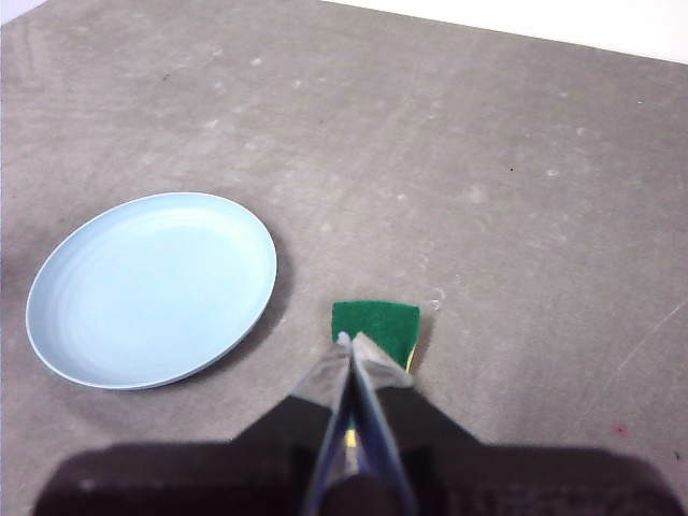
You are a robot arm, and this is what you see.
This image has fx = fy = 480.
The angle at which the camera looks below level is 51°.
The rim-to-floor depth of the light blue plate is 16 millimetres.
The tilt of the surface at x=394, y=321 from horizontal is 11°.
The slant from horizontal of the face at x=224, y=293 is 2°.
